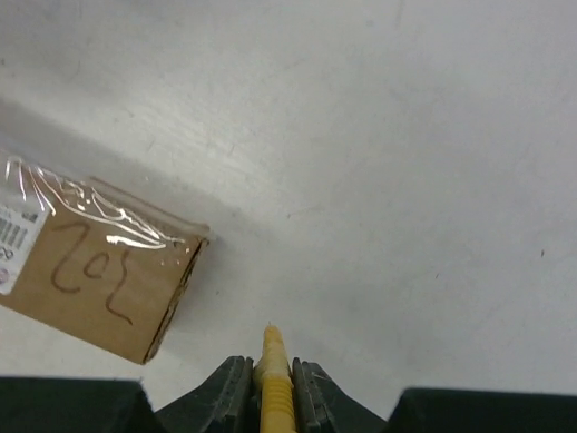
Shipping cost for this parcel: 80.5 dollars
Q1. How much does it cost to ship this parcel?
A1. 80.5 dollars

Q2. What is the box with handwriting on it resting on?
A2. A pale, scuffed flat surface

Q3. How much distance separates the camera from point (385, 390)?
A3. 0.311 m

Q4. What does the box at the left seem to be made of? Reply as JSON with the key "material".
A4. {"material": "cardboard"}

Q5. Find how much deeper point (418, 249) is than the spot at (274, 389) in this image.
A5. 0.204 m

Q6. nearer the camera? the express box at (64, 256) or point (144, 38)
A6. the express box at (64, 256)

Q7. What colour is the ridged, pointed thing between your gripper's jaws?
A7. It is yellow.

